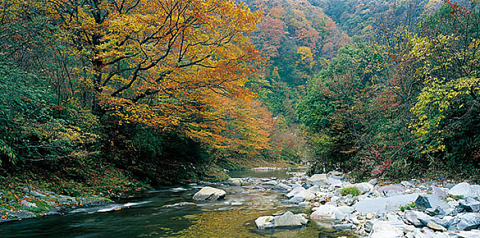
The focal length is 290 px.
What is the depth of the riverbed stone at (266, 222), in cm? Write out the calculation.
Edge pixels: (255, 223), (274, 220)
Actual size ≈ 39.4 cm
Apparent size = √((274 − 255)² + (223 − 220)²) = 19 px
Distance = focal length × actual size ÷ apparent size = 290 × 39.4 ÷ 19 = 601.4 cm
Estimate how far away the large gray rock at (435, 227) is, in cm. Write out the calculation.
Edge pixels: (427, 223), (446, 231)
Actual size ≈ 32.4 cm
Apparent size = √((446 − 427)² + (231 − 223)²) = 21 px
Distance = focal length × actual size ÷ apparent size = 290 × 32.4 ÷ 21 = 447.4 cm
